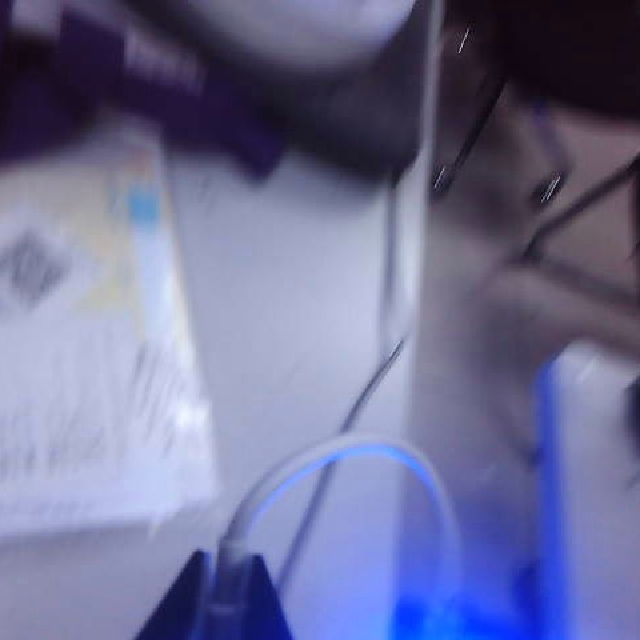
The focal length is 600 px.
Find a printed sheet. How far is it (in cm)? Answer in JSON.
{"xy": [20, 387], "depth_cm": 27.3}
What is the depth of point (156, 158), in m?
0.361
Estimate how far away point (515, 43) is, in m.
1.148
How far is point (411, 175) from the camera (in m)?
0.450
